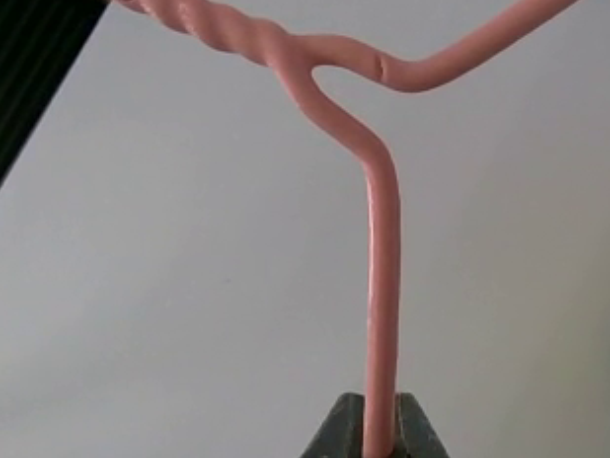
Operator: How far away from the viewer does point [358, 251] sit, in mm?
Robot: I'd say 941 mm.
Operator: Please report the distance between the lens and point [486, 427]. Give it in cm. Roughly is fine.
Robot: Its depth is about 93 cm.
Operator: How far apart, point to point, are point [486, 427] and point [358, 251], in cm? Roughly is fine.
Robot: I get 27 cm.
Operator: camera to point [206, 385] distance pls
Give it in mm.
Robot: Its depth is about 942 mm.
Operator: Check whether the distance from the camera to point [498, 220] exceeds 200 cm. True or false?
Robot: False
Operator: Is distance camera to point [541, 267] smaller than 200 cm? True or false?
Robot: True
